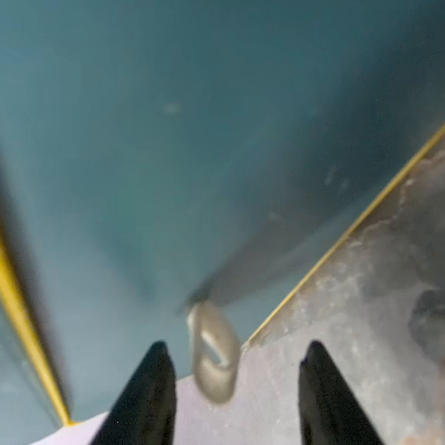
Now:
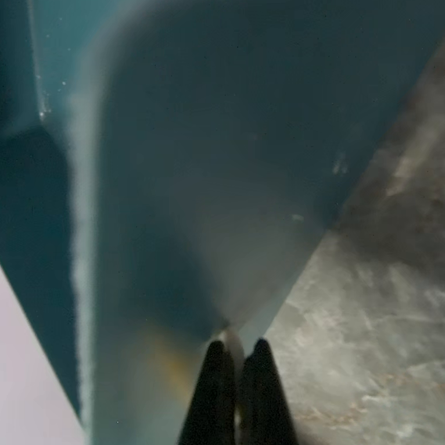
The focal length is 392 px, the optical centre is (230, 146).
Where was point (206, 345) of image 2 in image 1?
moved
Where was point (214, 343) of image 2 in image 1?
moved
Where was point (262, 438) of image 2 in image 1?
on the gripper
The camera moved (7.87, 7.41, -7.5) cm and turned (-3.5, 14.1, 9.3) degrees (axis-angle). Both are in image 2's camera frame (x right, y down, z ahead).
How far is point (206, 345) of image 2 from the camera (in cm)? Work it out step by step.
Match in image 1: it moved, so can't triangulate
Estimated depth: about 9.7 cm
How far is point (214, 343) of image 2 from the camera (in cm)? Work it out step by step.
Match in image 1: it moved, so can't triangulate
Estimated depth: about 9.5 cm
